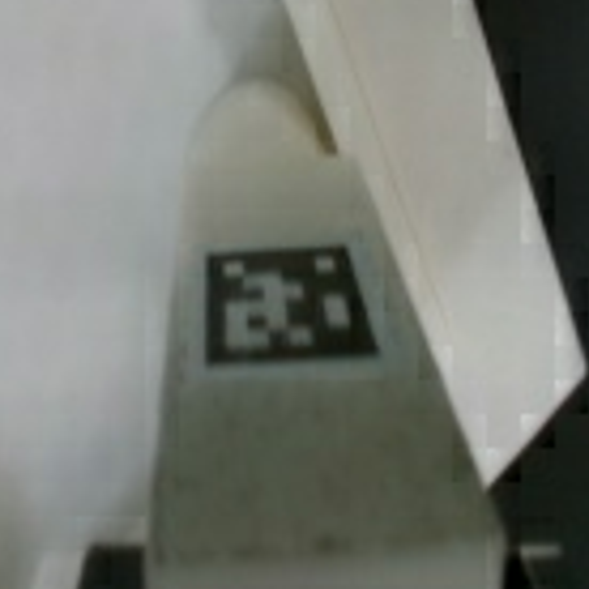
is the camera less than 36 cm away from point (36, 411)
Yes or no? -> Yes.
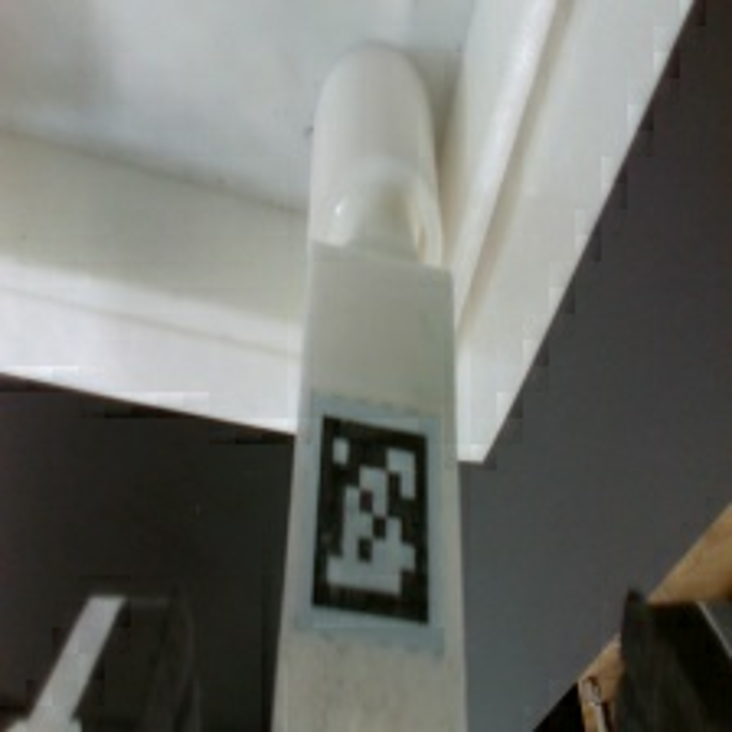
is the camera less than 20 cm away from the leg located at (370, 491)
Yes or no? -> Yes.
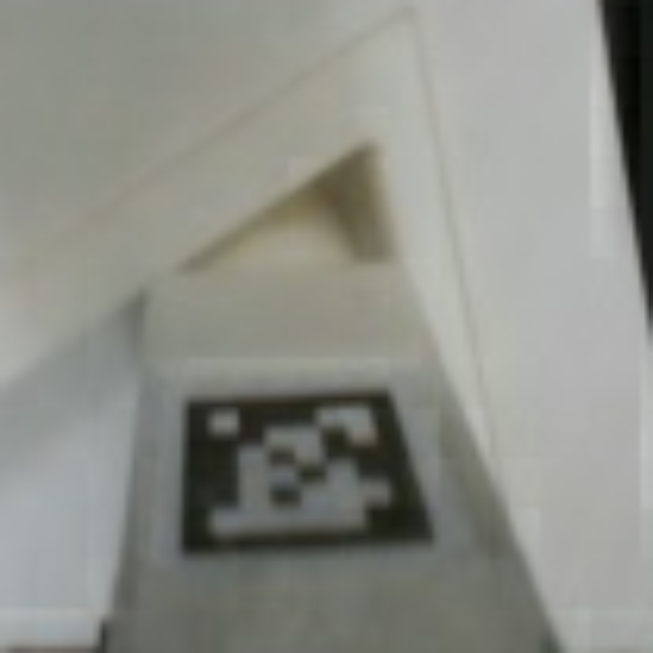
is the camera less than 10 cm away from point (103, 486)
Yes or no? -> No.
